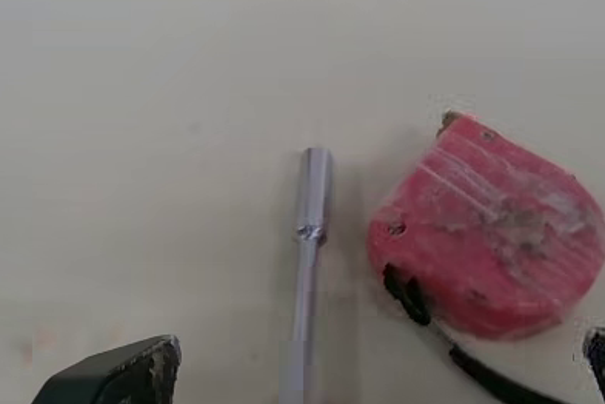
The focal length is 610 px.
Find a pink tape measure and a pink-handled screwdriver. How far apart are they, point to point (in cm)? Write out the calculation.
Pink tape measure: pixel (488, 245), depth ≈ 15.5 cm
Pink-handled screwdriver: pixel (294, 400), depth ≈ 13.8 cm
Difference across the image ≈ 6.0 cm
Depth difference = 15.5 - 13.8 = 1.7 cm
Distance = √(difference across the image² + depth difference²) = √(6.0² + 1.7²) = 6.2 cm
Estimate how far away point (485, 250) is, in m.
0.15
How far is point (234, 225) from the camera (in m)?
0.17
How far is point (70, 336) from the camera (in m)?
0.14
